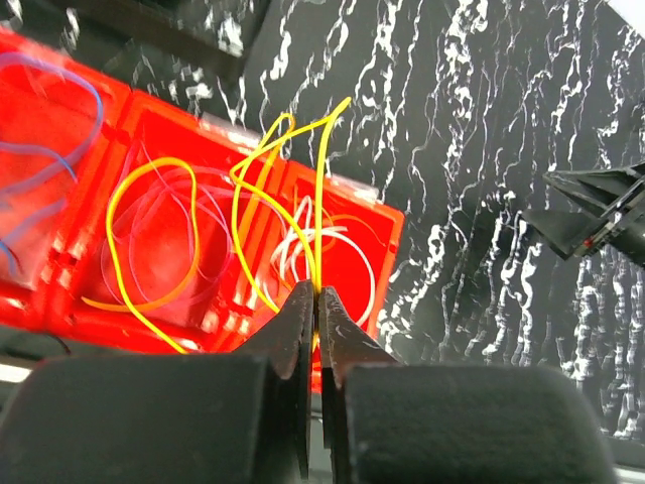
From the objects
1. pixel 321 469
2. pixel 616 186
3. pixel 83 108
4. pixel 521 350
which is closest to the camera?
pixel 83 108

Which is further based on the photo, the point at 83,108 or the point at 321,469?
the point at 321,469

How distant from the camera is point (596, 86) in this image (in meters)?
0.639

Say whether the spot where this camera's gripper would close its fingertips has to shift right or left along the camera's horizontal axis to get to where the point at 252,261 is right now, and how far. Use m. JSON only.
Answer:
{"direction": "left", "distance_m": 0.052}

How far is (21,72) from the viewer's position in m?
0.261

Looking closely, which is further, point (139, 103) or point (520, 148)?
point (520, 148)

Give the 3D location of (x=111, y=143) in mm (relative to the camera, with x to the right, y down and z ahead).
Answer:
(-142, -68, 260)

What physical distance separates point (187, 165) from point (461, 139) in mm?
342

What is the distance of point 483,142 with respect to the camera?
0.519 metres

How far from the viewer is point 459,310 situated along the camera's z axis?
1.597 ft

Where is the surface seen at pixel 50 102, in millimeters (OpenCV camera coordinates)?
(-216, -113, 307)

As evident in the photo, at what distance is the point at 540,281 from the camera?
0.555m

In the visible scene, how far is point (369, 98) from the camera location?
1.457ft

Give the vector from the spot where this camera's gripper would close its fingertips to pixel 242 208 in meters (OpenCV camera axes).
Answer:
(-0.064, -0.049, 0.166)

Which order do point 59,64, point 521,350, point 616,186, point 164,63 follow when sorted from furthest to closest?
point 521,350 → point 616,186 → point 164,63 → point 59,64

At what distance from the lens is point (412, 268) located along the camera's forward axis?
459mm

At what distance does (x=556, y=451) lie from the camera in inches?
1.15

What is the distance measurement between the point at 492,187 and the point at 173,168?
15.71 inches

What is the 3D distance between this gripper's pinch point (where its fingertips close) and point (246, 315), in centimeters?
15.8

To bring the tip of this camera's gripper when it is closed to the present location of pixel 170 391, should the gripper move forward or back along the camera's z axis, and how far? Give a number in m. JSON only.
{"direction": "back", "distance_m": 0.115}

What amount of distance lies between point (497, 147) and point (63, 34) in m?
0.498

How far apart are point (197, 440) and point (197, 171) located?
333 mm

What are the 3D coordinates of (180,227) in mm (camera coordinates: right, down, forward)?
(-126, -16, 345)

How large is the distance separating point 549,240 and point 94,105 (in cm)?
53.8

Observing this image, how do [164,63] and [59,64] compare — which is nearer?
[59,64]

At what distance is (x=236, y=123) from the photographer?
377mm

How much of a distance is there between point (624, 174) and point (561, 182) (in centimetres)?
6.1
